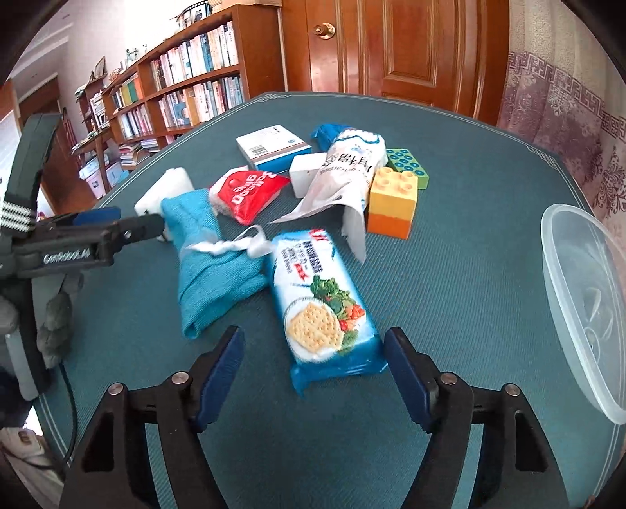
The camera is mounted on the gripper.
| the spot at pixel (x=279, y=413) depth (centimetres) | 10.7 |
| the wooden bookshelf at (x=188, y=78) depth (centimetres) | 77.5 |
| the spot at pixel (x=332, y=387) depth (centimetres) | 11.4 |
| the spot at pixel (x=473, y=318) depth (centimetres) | 12.6 |
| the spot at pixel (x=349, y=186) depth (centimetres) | 14.1 |
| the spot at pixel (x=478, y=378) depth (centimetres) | 10.3 |
